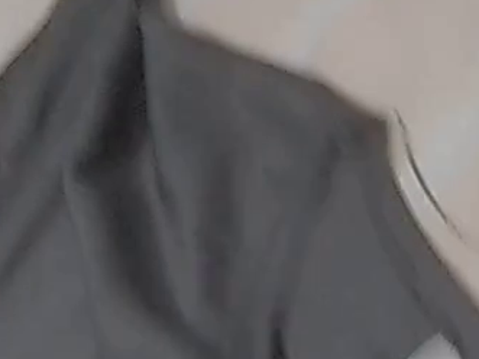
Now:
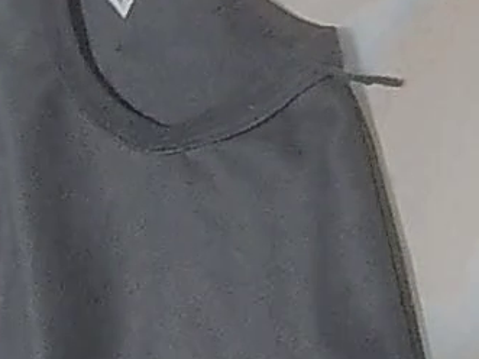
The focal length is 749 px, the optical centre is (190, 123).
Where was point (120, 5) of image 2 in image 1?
out of view
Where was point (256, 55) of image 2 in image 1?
out of view
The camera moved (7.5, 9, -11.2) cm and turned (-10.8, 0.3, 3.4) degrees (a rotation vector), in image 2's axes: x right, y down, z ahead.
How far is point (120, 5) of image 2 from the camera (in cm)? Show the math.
Match in image 1: out of view, so can't triangulate
Depth ≈ 27.5 cm
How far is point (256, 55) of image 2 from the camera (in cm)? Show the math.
Match in image 1: out of view, so can't triangulate
Depth ≈ 22.0 cm
